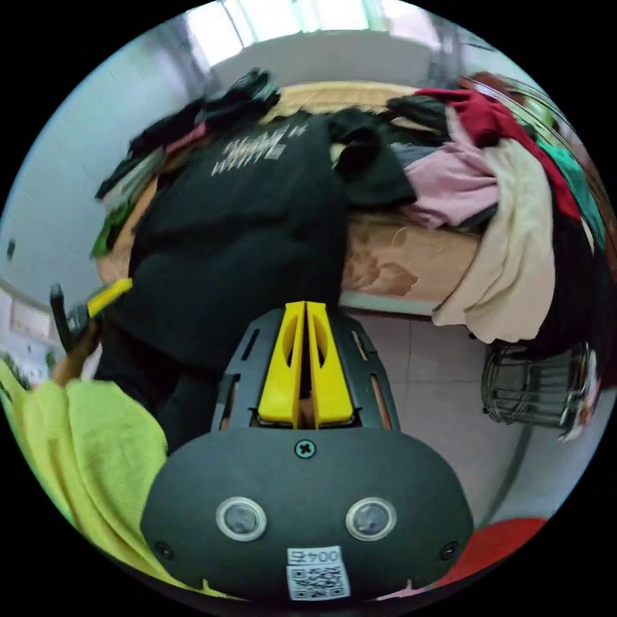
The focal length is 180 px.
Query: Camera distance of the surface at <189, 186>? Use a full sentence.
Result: The surface at <189, 186> sits 45.1 centimeters from the camera.
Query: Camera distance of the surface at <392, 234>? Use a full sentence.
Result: The surface at <392, 234> sits 31.5 centimeters from the camera.
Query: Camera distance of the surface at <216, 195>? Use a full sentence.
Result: The surface at <216, 195> sits 39.7 centimeters from the camera.
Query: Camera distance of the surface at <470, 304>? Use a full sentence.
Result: The surface at <470, 304> sits 40.5 centimeters from the camera.
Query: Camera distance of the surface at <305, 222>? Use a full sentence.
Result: The surface at <305, 222> sits 31.5 centimeters from the camera.
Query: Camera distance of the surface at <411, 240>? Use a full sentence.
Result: The surface at <411, 240> sits 31.2 centimeters from the camera.
